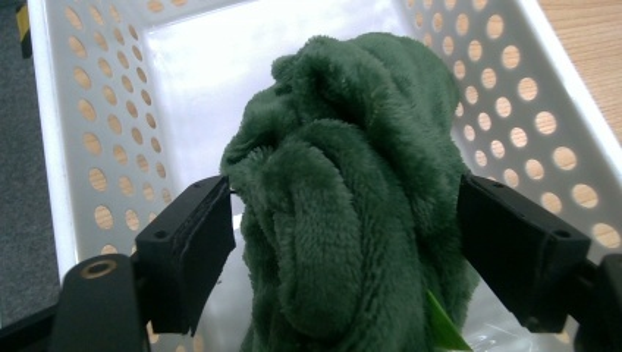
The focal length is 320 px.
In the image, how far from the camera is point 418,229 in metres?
0.091

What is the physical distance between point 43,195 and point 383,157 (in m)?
1.000

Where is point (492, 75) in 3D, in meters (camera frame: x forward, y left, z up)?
(0.132, -0.076, 0.042)

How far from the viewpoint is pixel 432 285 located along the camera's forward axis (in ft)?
0.303

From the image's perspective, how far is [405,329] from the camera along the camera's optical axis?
7.8 cm

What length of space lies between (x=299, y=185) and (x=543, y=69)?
95 mm

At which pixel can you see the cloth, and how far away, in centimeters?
(352,147), 8.8 centimeters

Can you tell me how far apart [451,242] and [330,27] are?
15.5cm

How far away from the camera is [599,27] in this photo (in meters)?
0.190

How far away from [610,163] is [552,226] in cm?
5.3

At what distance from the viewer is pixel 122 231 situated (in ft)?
0.385

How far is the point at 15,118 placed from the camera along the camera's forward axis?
84.9 cm

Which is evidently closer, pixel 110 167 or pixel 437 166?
pixel 437 166

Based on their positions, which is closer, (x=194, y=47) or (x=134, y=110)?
(x=134, y=110)

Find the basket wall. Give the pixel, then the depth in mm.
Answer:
(514, 88), 123 mm

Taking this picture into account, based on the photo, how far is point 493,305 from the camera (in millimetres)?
155

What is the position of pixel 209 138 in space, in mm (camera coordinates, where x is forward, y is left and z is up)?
(179, 58, 21)

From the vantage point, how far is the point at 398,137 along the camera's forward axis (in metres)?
0.090

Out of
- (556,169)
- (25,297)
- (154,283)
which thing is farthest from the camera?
(25,297)
